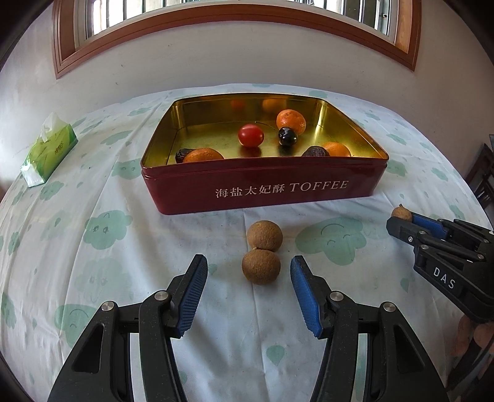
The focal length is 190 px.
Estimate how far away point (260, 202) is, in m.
0.164
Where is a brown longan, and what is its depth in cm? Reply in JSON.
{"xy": [261, 267], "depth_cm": 11.4}
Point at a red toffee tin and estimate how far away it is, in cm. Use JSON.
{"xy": [265, 188], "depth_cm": 15.3}
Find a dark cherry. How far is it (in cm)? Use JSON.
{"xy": [287, 136], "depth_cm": 22.0}
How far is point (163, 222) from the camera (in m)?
0.154
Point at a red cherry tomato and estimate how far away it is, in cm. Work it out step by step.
Pixel: (250, 134)
Edge pixels: (241, 127), (259, 145)
Span in pixels = sqrt((259 - 241)**2 + (145 - 127)**2) = 25 px
Real span ~ 3.0 cm
Distance = focal length * real span / span in pixels = 190 * 3.0 / 25 = 22.8 cm
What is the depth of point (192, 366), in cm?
8.3
